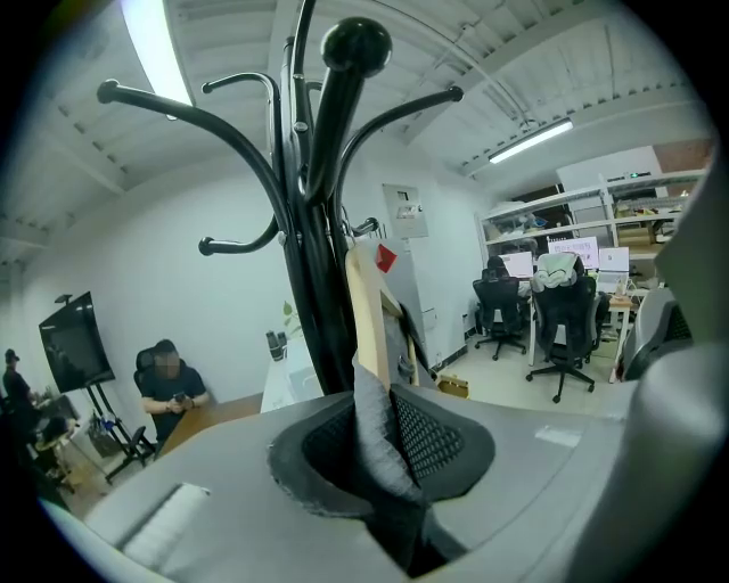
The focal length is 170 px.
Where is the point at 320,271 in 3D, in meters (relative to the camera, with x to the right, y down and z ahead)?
(-0.036, -0.017, 0.130)

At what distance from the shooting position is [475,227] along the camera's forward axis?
2350 millimetres

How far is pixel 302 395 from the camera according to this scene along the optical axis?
0.56 meters

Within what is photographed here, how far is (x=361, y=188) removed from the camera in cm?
151.1

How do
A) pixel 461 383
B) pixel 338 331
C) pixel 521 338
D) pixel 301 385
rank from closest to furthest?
pixel 338 331 → pixel 301 385 → pixel 461 383 → pixel 521 338

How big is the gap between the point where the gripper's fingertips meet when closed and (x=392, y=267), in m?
1.08

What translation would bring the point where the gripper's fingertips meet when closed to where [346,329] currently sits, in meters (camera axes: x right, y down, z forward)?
(-0.025, -0.023, 0.032)

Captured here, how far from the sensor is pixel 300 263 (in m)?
0.13

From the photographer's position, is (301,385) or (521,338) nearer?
(301,385)

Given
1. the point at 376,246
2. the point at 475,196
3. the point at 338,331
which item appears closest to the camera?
the point at 338,331

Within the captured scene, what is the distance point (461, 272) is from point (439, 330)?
0.87 m

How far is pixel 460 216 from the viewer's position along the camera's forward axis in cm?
213.8

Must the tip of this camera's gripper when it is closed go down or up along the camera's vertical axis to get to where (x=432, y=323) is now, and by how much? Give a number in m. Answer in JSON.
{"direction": "down", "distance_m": 0.276}

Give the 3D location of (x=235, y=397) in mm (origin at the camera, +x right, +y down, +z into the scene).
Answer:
(-1140, 900, 1128)

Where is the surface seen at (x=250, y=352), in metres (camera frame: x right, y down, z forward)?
(-0.967, 0.484, 1.214)

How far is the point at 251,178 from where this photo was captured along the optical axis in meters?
1.18

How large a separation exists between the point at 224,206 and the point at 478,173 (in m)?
3.75

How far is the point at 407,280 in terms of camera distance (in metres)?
1.22

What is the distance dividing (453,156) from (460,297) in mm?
2137

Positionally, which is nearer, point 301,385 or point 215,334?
point 301,385

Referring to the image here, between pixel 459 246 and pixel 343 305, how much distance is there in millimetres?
2398

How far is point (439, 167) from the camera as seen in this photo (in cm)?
196.9

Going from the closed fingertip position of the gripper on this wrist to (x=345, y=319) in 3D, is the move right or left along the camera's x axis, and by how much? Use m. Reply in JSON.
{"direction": "left", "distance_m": 0.026}

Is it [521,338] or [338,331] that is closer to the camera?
[338,331]

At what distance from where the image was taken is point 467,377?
1.59m

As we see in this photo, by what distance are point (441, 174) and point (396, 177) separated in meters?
0.93

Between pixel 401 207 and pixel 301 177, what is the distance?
169.4 centimetres
